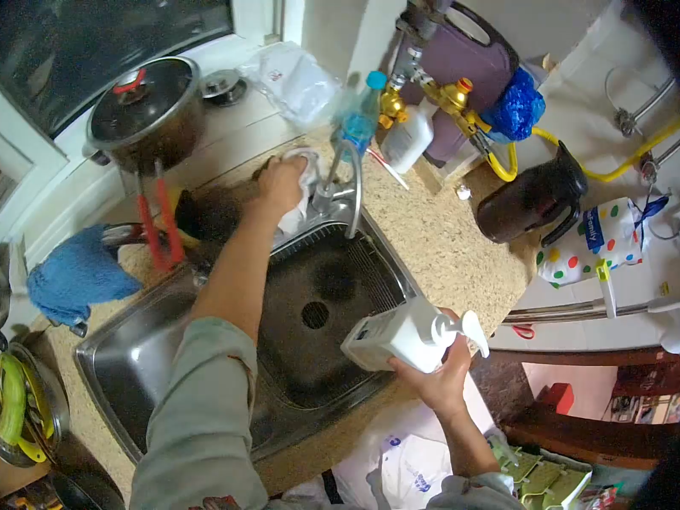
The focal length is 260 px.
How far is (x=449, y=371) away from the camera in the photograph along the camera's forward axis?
29.1 centimetres

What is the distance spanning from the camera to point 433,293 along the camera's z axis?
521 millimetres

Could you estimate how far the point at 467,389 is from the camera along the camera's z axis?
1.161 metres

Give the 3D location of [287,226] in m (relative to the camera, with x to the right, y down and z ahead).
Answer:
(-0.103, -0.056, 0.513)

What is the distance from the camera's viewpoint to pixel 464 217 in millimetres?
581

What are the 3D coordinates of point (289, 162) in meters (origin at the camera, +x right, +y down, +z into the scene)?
(-0.088, -0.167, 0.446)

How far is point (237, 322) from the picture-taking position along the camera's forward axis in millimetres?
276

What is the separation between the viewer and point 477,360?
1.241 meters

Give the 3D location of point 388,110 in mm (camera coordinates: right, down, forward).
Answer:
(97, -271, 437)

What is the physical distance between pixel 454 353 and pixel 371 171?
0.403 meters

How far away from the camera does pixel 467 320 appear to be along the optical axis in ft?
0.795

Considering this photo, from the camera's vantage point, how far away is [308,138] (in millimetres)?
502

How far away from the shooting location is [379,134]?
58.3 cm
